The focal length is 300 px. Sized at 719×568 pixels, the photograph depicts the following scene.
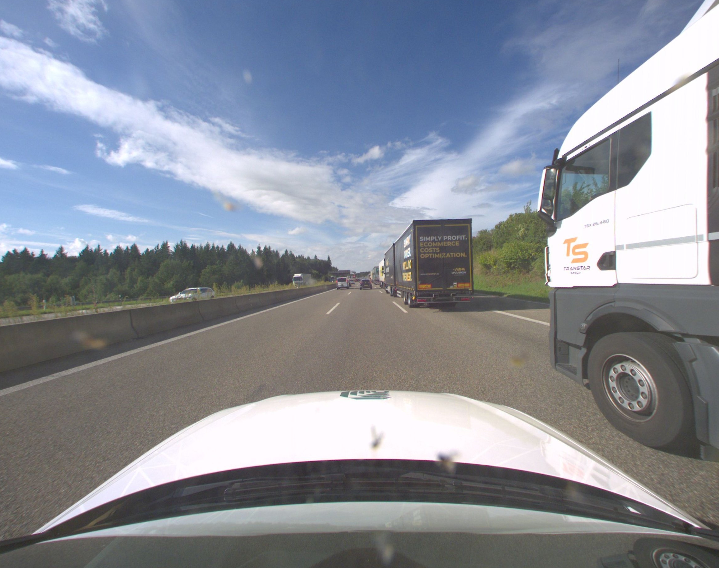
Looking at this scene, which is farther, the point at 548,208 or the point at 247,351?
the point at 247,351

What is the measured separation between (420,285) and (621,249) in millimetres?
10056

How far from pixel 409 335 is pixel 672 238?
5.97m

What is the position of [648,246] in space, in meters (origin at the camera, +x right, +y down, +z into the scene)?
(2.54, -0.33, 2.62)

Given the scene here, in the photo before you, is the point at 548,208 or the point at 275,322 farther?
the point at 275,322

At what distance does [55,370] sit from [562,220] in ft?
28.2

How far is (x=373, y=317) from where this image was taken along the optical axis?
11.9 m

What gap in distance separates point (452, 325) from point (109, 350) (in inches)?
360

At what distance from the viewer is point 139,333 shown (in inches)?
346

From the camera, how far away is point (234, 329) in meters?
9.96

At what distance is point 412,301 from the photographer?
15.1 metres

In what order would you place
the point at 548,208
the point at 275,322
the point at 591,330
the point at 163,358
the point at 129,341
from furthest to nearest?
the point at 275,322, the point at 129,341, the point at 163,358, the point at 548,208, the point at 591,330

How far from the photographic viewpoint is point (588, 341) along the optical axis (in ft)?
11.3

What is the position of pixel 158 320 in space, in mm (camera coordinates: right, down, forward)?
(-6511, 1170, 9788)

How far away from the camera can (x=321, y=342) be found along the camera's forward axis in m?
7.47

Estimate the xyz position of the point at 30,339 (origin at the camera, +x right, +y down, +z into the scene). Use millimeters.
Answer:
(-6613, 1093, 6087)

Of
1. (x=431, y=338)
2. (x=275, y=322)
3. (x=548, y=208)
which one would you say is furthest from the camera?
(x=275, y=322)

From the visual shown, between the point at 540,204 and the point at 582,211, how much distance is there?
17.3 inches

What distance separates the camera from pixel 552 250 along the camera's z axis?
4018 millimetres

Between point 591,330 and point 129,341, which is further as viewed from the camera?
point 129,341

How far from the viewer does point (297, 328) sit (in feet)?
32.5

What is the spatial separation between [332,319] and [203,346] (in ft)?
16.9

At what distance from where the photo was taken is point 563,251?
3764mm
